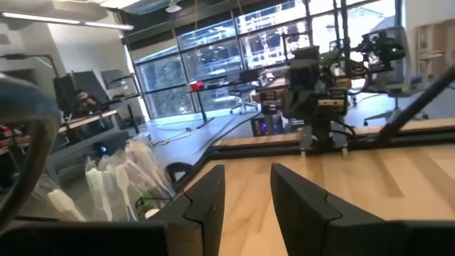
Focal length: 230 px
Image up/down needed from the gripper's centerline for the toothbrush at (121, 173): Down
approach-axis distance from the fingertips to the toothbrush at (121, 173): 17.0 cm
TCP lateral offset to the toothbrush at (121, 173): Left 15.4 cm
